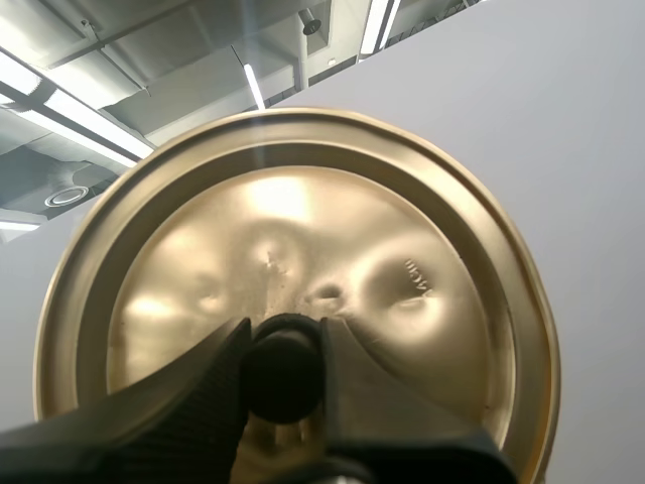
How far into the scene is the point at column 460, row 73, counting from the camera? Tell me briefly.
Roughly 343 millimeters.

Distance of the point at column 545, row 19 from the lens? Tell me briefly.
Approximately 345 millimeters.

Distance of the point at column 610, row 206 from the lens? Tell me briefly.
It's roughly 321 millimeters from the lens.

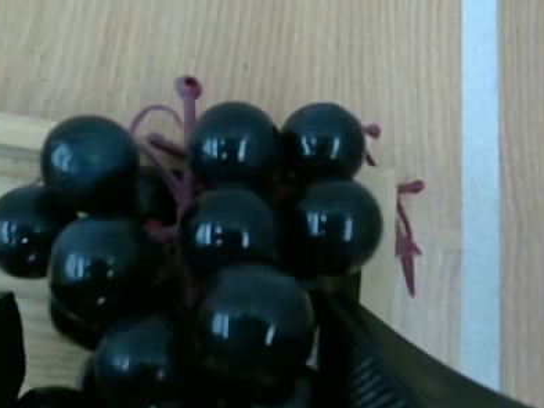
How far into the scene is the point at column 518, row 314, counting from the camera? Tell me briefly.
Roughly 161 millimeters.

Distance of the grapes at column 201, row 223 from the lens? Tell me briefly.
Approximately 96 millimeters.

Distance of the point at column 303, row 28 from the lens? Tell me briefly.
It's roughly 166 millimeters from the lens.

